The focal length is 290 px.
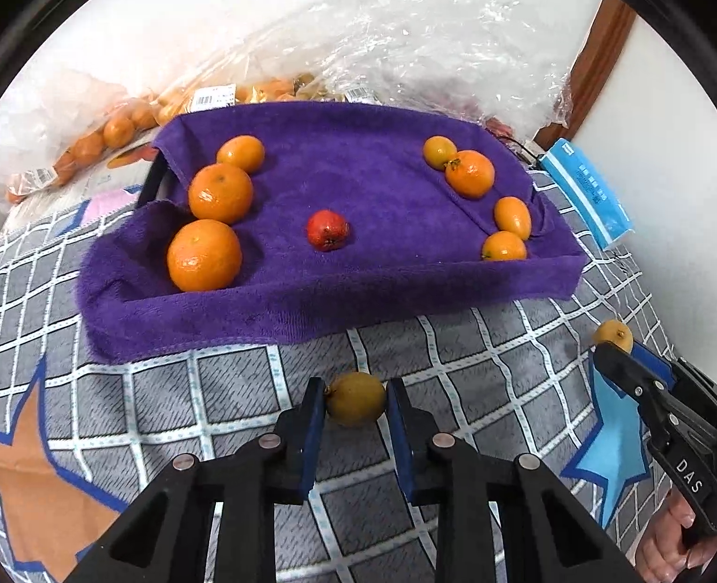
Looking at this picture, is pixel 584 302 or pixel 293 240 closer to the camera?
pixel 293 240

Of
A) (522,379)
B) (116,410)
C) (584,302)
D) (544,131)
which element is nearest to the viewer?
(116,410)

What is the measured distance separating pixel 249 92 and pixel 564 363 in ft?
1.219

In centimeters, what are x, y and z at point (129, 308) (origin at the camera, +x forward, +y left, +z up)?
(9.4, 9.8, -0.5)

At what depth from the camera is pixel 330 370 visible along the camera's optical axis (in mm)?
137

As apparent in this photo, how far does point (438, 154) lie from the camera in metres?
0.235

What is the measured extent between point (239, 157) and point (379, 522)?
23.4 cm

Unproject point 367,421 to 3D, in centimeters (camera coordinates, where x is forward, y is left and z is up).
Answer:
(10.8, -0.4, -5.2)

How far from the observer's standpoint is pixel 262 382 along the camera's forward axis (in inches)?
4.98

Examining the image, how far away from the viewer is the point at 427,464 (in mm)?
67

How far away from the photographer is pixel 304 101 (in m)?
0.220

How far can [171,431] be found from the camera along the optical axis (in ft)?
0.333

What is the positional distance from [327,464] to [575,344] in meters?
0.200

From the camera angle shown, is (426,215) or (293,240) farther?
(426,215)

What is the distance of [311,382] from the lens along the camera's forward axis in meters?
0.111

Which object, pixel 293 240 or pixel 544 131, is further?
pixel 544 131

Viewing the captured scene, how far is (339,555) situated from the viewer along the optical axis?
0.085 m

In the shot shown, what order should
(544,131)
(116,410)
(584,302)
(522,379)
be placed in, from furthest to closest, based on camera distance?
1. (544,131)
2. (584,302)
3. (522,379)
4. (116,410)

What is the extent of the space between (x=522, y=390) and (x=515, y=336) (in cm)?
3.8

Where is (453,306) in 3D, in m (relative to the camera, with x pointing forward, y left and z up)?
(0.165, -0.057, -0.008)

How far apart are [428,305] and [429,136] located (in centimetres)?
20.9

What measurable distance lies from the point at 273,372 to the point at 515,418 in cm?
14.0

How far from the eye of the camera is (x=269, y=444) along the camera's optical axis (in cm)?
7.1
